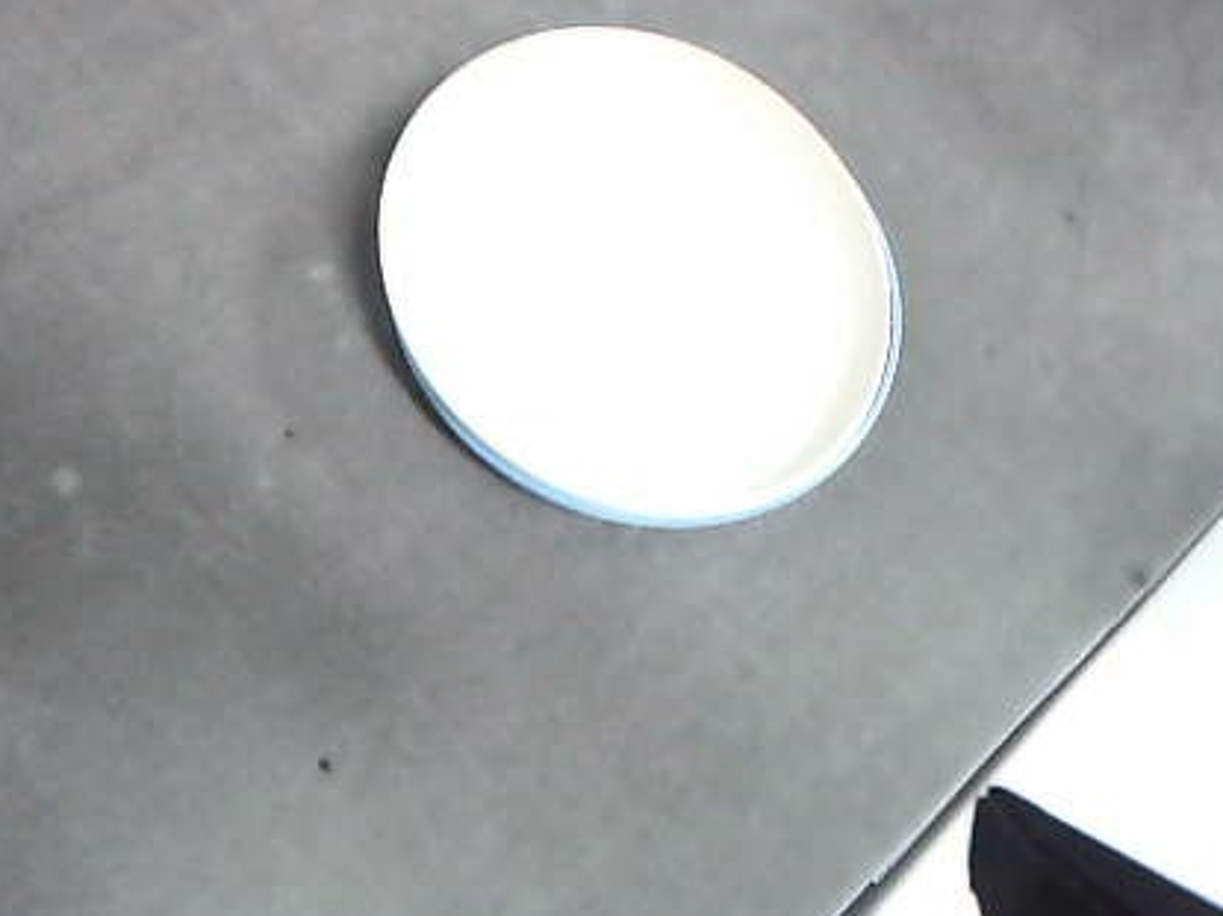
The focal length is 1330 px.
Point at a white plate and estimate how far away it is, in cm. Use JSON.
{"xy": [640, 275], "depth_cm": 52.7}
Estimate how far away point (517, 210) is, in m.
0.524
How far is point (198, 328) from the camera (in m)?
0.500
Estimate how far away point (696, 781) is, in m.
0.471
